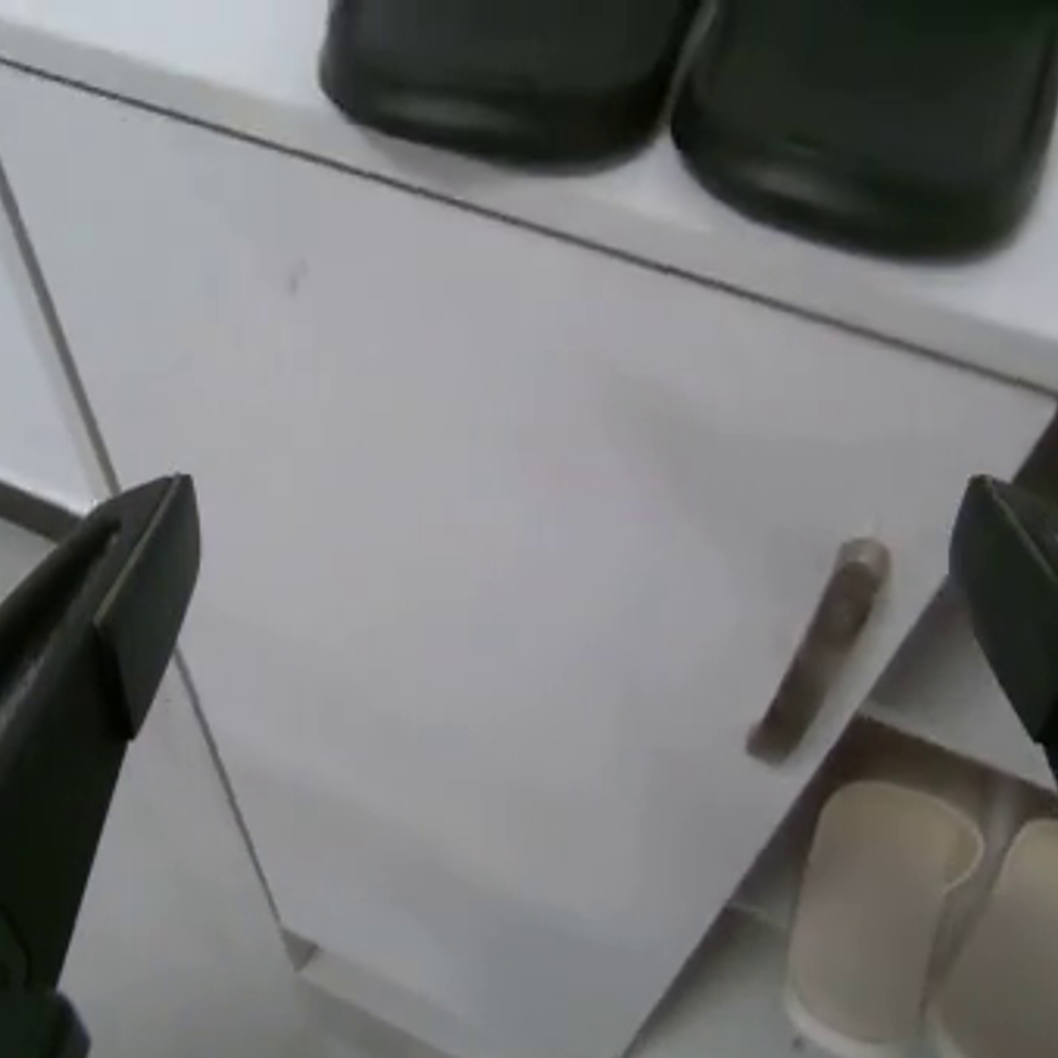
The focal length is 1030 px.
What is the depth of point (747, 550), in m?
0.27
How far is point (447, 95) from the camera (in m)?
0.21
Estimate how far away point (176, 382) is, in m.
0.31
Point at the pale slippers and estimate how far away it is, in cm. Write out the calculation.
Pixel: (891, 919)
Edge pixels: (820, 1047), (918, 791)
Size in the image = √((918 - 820)² + (1047 - 791)²) = 274 px
Real size ≈ 15.2 cm
Depth = focal length · real size / size in the image = 1030 · 15.2 / 274 = 57.1 cm
